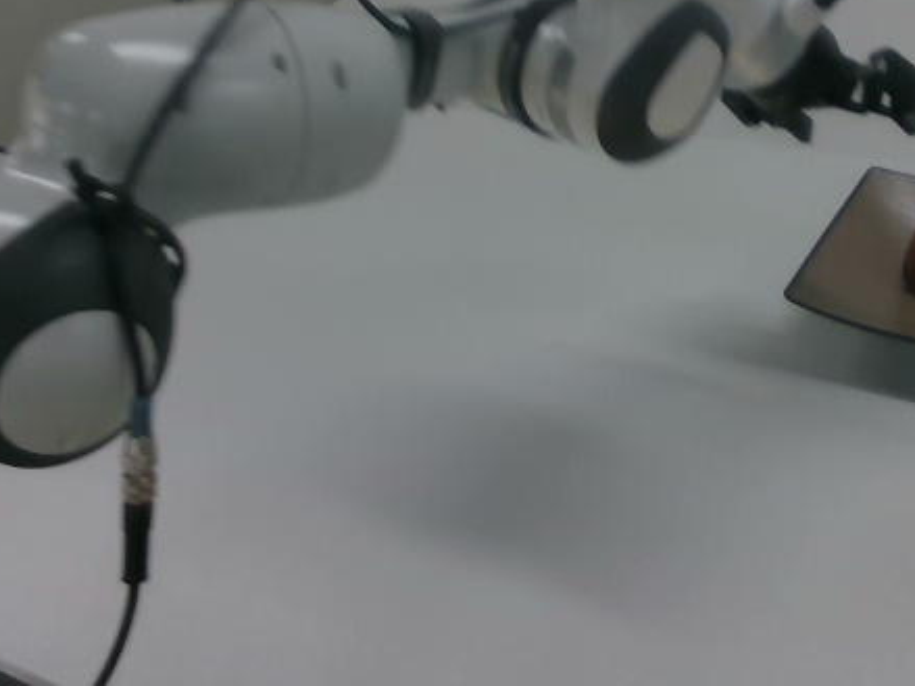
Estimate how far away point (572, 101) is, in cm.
78.0
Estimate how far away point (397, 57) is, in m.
0.660
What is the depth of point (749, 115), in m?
1.000
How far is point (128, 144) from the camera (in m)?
0.567
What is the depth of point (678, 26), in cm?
76.5
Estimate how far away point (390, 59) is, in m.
0.650
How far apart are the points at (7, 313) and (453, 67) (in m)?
0.371
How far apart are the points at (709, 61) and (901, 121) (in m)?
0.242
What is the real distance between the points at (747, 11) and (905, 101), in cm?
17.3
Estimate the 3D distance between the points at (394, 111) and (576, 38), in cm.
17.1
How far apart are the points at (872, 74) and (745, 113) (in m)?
0.123
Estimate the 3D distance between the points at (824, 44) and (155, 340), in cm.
52.7
